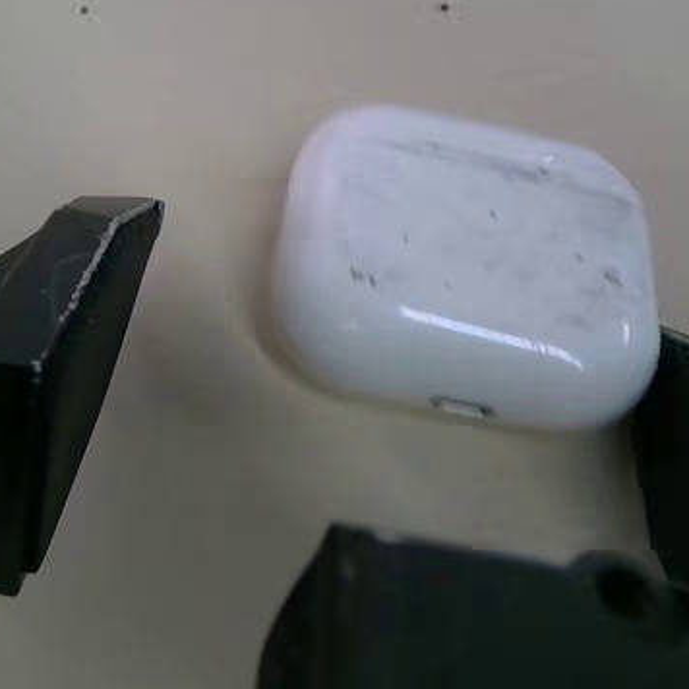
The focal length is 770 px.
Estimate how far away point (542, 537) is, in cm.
9.4
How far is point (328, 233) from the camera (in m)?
0.090
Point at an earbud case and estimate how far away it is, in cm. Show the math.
Location: (463, 260)
Opposite edges: (278, 234), (657, 302)
Apparent size = sqrt((657 - 278)**2 + (302 - 234)**2) = 385 px
Real size ~ 4.6 cm
Depth = focal length * real size / apparent size = 770 * 4.6 / 385 = 9.2 cm
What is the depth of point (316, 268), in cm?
8.8
